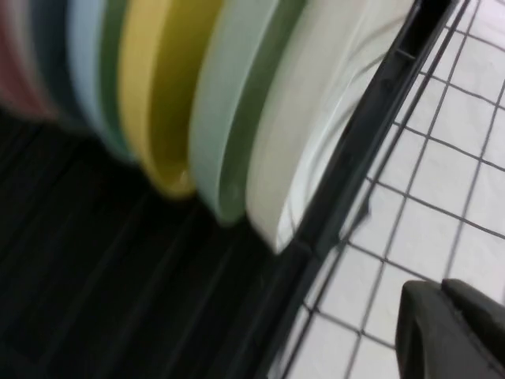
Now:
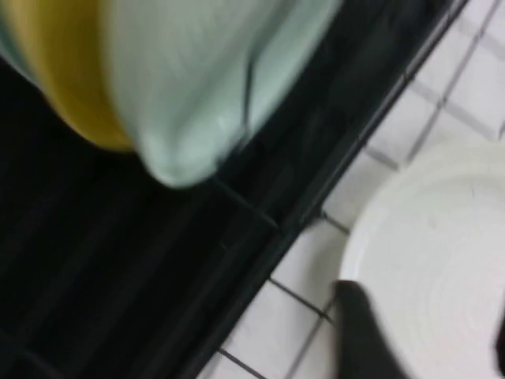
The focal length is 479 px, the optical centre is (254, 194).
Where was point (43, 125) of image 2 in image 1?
[98, 195]
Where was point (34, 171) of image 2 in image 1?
[94, 235]
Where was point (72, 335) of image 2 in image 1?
out of view
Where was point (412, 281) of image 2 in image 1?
hidden
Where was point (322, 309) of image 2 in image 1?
on the gripper
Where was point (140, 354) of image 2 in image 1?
out of view
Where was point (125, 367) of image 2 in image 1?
out of view
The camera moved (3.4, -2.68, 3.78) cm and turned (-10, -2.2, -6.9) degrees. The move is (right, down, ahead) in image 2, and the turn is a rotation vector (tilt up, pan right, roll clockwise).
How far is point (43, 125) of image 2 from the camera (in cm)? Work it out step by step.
Same point in image 1: (98, 195)
Lens distortion: small
With the camera's turn undone = (98, 195) rotated by (10, 2.2, 6.9) degrees = (122, 93)
Parallax in x = 122 − 43 = 79 px
Pixels from centre = 122 − 254 = -132 px
Depth = (focal length × move right − pixels from centre × move ahead) ÷ parallax = (479 × 3.4 − (-132) × 3.78) ÷ 79 = (1628.6 − (-498.96)) ÷ 79 = 2127.56 ÷ 79 = 26.9 cm
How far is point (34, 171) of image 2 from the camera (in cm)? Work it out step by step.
Same point in image 1: (94, 235)
Lens distortion: small
With the camera's turn undone = (94, 235) rotated by (10, 2.2, 6.9) degrees = (115, 133)
Parallax in x = 115 − 34 = 81 px
Pixels from centre = 115 − 254 = -139 px
Depth = (focal length × move right − pixels from centre × move ahead) ÷ parallax = (479 × 3.4 − (-139) × 3.78) ÷ 81 = (1628.6 − (-525.42)) ÷ 81 = 2154.02 ÷ 81 = 26.6 cm
